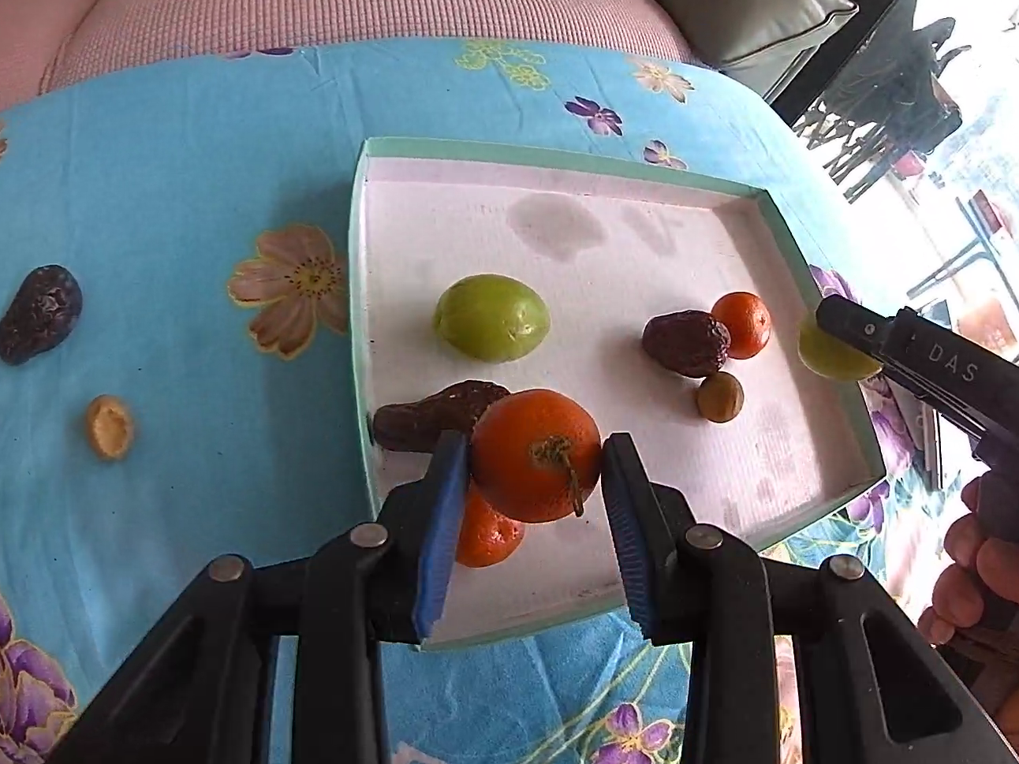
Query: If a person described the small brown fruit at (721, 397) as being to the left of the orange mandarin at (535, 454) here, did they make an error?
Result: yes
Query: Of the small brown fruit at (721, 397) and the orange mandarin at (535, 454), is the small brown fruit at (721, 397) the one that isn't nearer the camera?
Result: yes
Query: If detections are sorted by top-left-origin y in descending order, which comes first, the orange mandarin at (535, 454) or the green fruit at (492, 316)?
Result: the orange mandarin
Query: Under the rule 'ignore the small brown fruit at (721, 397) unless it is the nearer of it and the orange mandarin at (535, 454) to the lens', is the small brown fruit at (721, 397) ignored?
Result: yes
Query: Viewing this photo the right way up, on which side of the green fruit at (492, 316) does the small brown fruit at (721, 397) appear: right or left?
Result: right
